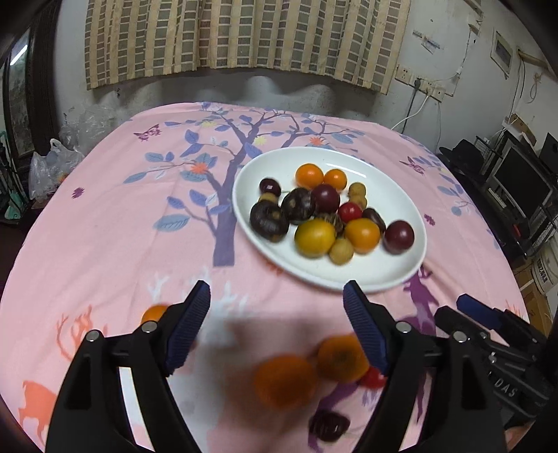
Of the two, pixel (274, 168) and pixel (267, 385), which one is farther back?
A. pixel (274, 168)
B. pixel (267, 385)
Answer: A
Can you tell if pixel (249, 62) is closer to the camera than pixel (347, 160)?
A. Yes
B. No
Answer: B
Where along the depth axis is pixel (205, 371), counting from the camera?
A. 140 mm
B. 628 mm
C. 296 mm
D. 1330 mm
Answer: A
I need to know if pixel (357, 231) is closer than 140 mm to the camera.
A. No
B. Yes
Answer: A
Please estimate how far pixel (357, 231) lies from pixel (267, 385).
A. 115 mm
B. 172 mm
Answer: B
